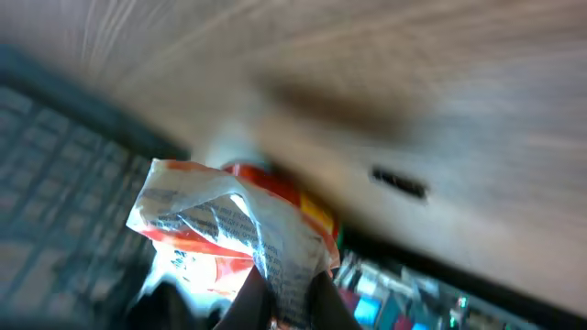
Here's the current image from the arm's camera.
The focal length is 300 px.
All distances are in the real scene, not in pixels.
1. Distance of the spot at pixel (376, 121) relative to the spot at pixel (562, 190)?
~0.04 meters
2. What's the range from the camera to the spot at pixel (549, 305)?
~0.20 meters
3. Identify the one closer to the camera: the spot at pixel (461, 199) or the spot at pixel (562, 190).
the spot at pixel (562, 190)
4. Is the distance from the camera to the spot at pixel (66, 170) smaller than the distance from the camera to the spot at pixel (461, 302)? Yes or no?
no
